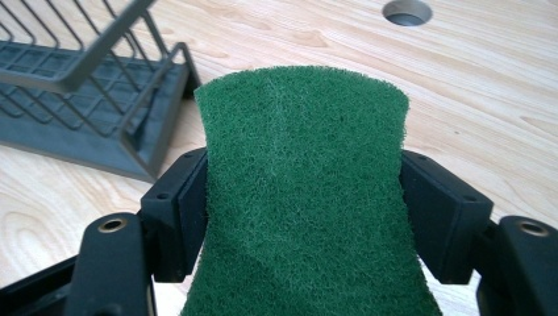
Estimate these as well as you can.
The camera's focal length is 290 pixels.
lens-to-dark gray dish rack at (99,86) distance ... 6.4 inches
